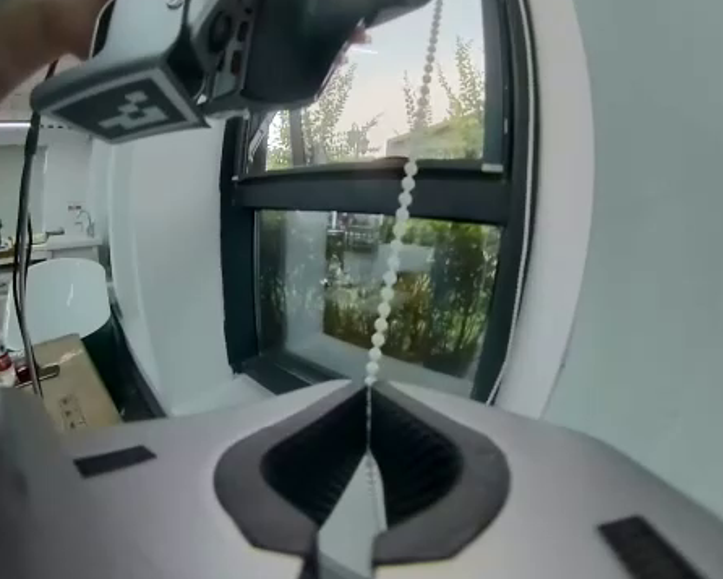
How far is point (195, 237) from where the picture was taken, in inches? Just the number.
24.4
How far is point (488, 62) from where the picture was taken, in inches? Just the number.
10.3
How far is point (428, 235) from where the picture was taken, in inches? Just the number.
21.6
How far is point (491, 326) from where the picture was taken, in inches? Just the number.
13.1
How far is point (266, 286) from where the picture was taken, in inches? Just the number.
33.9
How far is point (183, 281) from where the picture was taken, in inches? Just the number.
24.5
